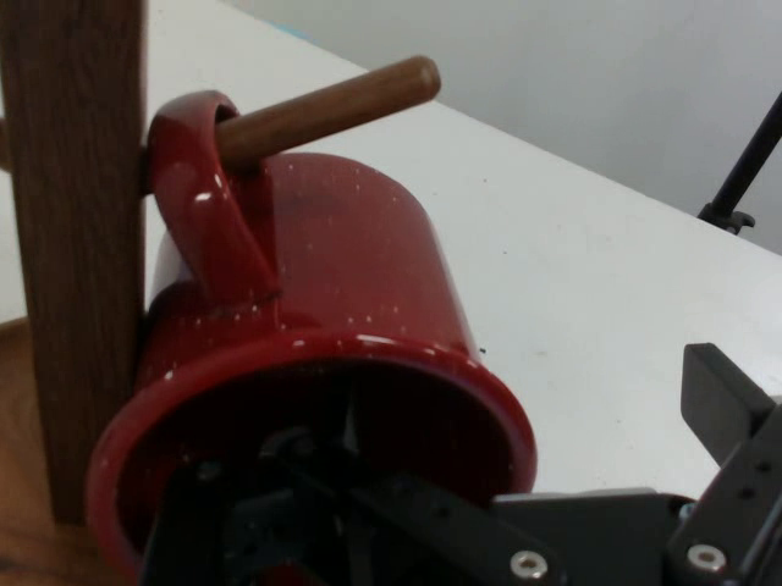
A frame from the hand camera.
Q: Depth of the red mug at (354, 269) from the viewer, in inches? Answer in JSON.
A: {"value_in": 6.4}
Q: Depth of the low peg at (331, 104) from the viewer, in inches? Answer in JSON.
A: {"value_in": 5.8}
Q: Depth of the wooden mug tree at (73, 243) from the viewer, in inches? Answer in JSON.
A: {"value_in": 6.0}
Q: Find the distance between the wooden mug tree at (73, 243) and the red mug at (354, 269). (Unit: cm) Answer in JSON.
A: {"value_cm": 5.8}
